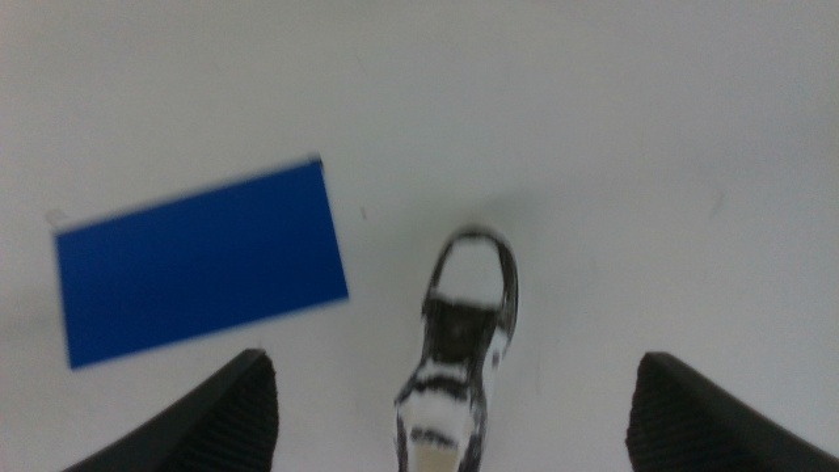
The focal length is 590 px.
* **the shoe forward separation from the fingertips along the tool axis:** 15.6 cm
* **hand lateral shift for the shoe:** right: 1.4 cm
